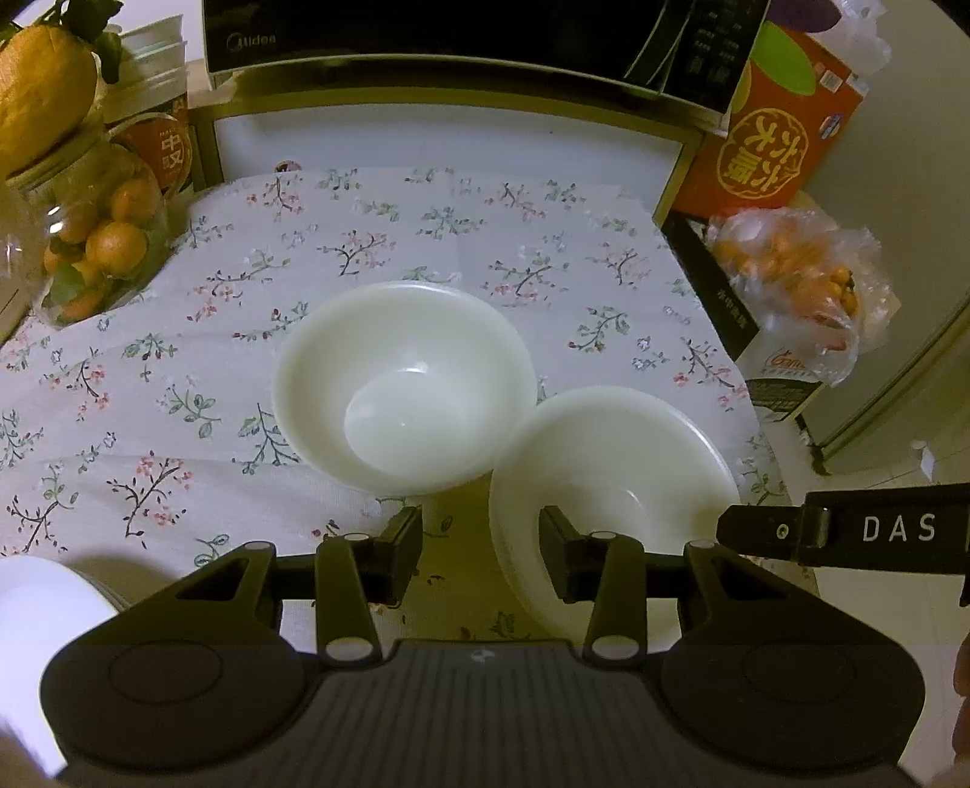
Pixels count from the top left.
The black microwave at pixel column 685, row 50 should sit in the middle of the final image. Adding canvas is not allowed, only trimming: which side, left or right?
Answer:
left
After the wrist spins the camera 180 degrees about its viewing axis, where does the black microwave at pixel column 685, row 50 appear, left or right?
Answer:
left
